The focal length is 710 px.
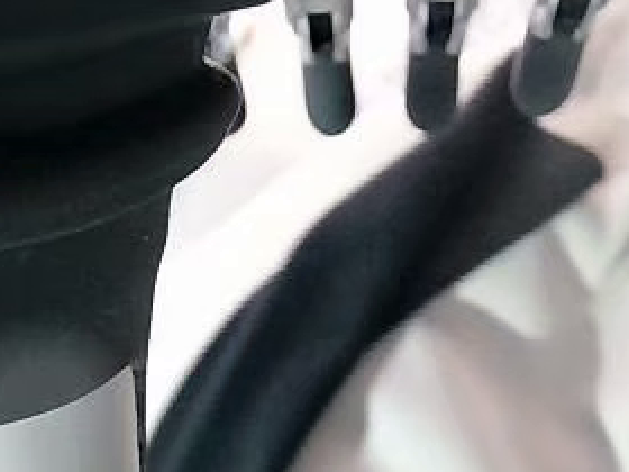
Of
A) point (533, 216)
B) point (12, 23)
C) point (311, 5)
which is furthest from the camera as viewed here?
point (533, 216)

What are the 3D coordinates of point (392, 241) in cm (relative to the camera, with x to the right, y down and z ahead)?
(4.1, 0.3, 36.3)

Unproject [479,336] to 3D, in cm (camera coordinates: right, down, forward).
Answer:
(8.9, 5.3, 37.2)

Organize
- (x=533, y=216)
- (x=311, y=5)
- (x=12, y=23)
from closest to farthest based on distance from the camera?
1. (x=12, y=23)
2. (x=311, y=5)
3. (x=533, y=216)

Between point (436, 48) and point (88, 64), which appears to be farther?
point (436, 48)

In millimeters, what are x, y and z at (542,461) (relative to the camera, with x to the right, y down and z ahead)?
(114, 112, 344)

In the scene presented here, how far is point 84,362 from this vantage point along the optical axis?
0.238 feet

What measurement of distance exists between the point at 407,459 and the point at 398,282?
0.087 m

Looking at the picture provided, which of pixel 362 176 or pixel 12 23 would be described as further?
pixel 362 176

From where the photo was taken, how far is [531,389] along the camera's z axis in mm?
366

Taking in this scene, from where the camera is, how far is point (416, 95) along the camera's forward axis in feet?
0.552

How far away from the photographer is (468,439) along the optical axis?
0.336 meters

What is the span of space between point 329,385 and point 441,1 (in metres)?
0.219

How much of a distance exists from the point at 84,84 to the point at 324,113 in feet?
0.370

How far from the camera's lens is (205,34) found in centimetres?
6.9

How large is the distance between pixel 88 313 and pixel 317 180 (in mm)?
393

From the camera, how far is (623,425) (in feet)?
1.206

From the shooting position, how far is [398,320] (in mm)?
354

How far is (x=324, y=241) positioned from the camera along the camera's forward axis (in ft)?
1.226

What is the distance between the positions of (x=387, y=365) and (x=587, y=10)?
235 millimetres

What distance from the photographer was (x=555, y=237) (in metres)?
0.405
